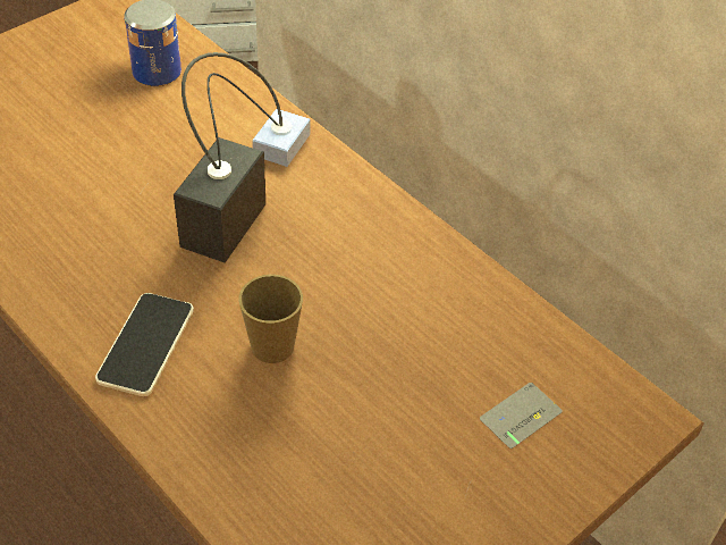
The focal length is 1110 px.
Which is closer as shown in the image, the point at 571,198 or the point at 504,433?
the point at 504,433

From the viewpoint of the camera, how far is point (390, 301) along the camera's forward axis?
140.0 centimetres

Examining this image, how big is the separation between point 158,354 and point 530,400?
44.5cm

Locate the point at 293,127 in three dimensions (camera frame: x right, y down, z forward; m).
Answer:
(-0.099, -0.205, 1.568)

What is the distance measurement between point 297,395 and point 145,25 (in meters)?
0.62

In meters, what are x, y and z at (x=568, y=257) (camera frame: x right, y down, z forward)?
(0.329, -0.024, 1.767)

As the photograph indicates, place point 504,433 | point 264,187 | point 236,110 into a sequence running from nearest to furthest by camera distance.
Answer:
point 504,433 < point 264,187 < point 236,110

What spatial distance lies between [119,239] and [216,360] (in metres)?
0.24

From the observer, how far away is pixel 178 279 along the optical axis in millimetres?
1411

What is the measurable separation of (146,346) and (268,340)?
15.6 centimetres

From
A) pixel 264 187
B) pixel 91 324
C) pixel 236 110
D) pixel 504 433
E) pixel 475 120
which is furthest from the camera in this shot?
pixel 475 120

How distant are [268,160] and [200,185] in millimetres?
199

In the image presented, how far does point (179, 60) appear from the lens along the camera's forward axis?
5.479ft

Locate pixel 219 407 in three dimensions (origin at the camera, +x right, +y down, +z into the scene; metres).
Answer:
(-0.167, 0.156, 1.283)

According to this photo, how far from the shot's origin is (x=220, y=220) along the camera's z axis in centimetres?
137.4

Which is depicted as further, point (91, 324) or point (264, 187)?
point (264, 187)

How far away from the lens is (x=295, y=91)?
2.16 metres

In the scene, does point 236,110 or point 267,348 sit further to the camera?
point 236,110

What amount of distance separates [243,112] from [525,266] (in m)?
0.56

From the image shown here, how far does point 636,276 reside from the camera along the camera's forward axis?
5.464 ft

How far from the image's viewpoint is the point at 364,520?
1.19m

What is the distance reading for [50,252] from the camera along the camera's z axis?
1.43m

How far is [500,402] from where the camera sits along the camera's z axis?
1.30 meters
